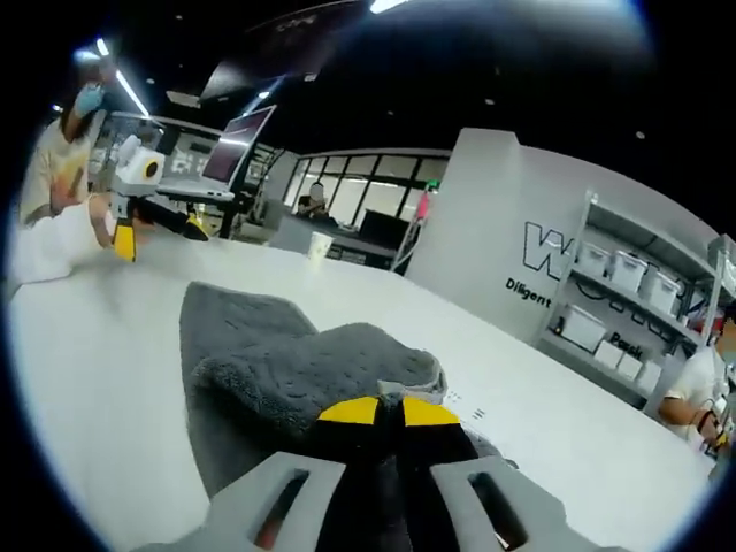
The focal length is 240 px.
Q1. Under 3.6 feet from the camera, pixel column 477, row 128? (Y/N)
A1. N

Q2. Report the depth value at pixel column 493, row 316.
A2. 7.7 feet

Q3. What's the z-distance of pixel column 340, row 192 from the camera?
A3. 16.5 feet

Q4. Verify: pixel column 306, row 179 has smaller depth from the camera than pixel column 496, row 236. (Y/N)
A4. N

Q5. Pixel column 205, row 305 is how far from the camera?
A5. 0.8 feet

